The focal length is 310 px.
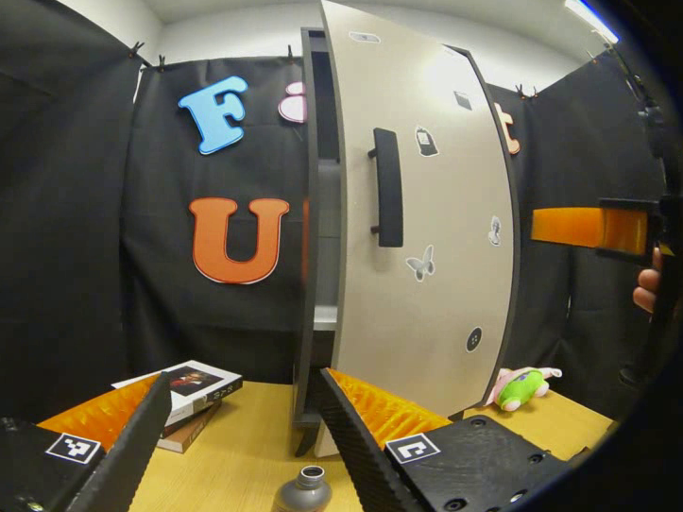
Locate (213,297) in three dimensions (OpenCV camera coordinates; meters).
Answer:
(-0.357, 0.138, 0.797)

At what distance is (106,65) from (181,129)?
419 millimetres

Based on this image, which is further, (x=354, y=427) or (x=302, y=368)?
(x=302, y=368)

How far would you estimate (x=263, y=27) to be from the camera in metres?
1.143

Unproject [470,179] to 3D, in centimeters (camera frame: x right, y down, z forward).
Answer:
(21.4, -13.0, 43.8)

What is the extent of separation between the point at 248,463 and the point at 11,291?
2.290ft

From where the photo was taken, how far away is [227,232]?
81.5 cm

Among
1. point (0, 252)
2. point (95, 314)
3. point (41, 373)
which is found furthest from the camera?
point (95, 314)

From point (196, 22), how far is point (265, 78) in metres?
0.957

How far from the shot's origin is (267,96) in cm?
92.4

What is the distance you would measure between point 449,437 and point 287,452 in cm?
56.7

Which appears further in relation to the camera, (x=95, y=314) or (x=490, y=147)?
(x=95, y=314)

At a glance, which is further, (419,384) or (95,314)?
(95,314)

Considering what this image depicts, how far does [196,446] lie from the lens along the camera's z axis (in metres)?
0.437

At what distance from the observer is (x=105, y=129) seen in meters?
0.640

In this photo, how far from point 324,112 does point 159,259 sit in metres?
0.675

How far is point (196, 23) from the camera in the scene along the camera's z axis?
1109 millimetres

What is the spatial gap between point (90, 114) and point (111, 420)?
98.9 cm

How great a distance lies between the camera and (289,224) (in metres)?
0.839

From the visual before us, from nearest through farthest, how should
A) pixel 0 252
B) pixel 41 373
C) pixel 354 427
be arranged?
1. pixel 354 427
2. pixel 0 252
3. pixel 41 373

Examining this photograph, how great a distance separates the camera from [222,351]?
0.805 m

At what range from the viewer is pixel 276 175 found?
34.24 inches

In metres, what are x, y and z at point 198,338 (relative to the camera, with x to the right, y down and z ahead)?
(-0.408, 0.289, 0.794)
